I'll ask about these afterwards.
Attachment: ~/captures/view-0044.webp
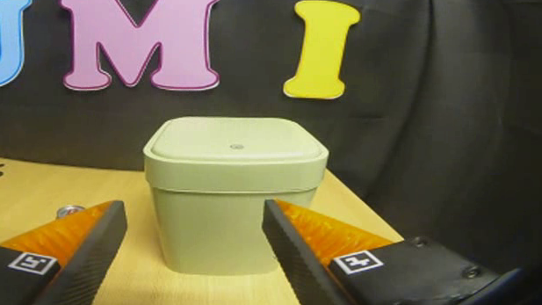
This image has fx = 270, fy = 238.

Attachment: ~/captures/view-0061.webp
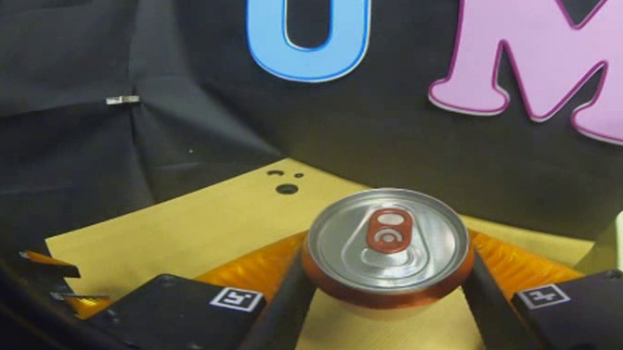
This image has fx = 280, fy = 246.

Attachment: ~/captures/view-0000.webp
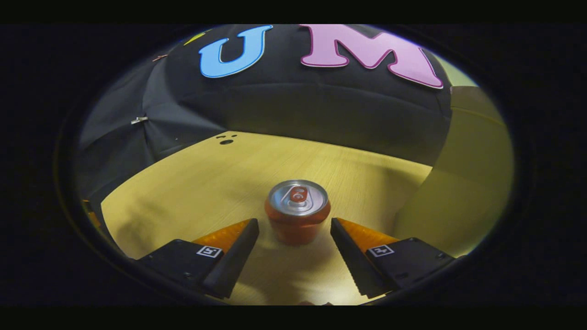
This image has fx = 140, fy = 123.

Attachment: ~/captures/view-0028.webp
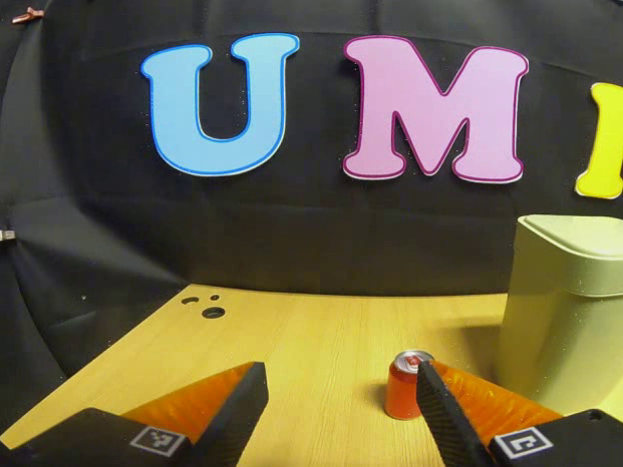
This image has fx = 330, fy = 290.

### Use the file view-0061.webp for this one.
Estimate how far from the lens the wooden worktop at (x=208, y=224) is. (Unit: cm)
60.6 cm

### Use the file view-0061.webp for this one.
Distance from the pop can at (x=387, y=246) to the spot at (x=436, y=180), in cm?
43.4 cm

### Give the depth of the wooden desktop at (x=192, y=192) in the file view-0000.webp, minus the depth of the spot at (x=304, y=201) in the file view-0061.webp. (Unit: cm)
-41.4 cm

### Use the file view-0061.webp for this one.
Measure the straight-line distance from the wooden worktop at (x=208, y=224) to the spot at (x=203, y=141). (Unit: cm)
33.1 cm

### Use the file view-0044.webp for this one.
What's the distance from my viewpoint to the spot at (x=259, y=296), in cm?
35.8 cm

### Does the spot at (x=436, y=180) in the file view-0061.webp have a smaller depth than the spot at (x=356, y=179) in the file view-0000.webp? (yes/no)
no

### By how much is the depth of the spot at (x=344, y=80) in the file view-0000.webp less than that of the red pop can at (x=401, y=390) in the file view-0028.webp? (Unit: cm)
7.8 cm

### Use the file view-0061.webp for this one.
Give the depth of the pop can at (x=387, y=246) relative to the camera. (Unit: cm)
10.9 cm

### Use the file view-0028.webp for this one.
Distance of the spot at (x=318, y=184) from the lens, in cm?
62.3 cm

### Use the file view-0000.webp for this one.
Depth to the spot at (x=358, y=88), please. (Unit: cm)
27.9 cm

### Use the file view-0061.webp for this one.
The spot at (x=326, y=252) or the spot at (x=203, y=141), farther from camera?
the spot at (x=203, y=141)

